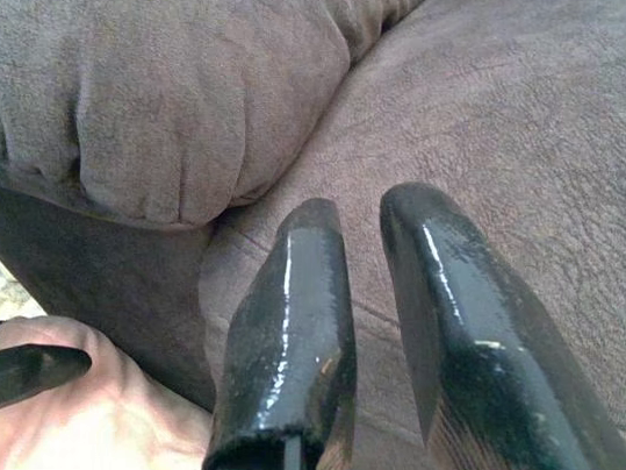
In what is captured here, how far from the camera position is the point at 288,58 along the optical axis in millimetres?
184

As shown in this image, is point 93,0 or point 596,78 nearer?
point 93,0

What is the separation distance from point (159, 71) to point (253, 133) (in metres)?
0.040

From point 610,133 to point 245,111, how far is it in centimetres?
13.4

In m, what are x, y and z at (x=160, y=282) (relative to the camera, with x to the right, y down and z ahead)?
(-0.079, 0.024, 0.238)

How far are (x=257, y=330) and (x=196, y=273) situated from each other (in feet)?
0.558

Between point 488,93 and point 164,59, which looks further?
point 488,93

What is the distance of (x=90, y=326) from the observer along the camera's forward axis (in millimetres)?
324

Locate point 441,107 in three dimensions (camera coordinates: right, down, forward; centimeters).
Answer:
(5.6, -5.5, 20.1)

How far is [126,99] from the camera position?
5.55 inches

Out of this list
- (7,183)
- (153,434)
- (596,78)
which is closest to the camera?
(7,183)

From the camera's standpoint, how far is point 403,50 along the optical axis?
9.63 inches

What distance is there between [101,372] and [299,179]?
0.206 meters

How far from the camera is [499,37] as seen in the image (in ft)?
0.741

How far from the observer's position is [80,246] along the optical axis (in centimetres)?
24.8

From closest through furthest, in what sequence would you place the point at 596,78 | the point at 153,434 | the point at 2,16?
the point at 2,16, the point at 596,78, the point at 153,434

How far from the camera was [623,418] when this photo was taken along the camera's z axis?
14.6cm

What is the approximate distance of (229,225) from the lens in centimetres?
21.0

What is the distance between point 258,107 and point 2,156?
0.086 meters

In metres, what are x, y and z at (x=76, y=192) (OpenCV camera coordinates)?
(-0.081, -0.015, 0.155)

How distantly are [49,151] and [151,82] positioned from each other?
38mm

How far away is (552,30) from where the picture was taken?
21.8 cm

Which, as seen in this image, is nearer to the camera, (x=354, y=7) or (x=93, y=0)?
(x=93, y=0)
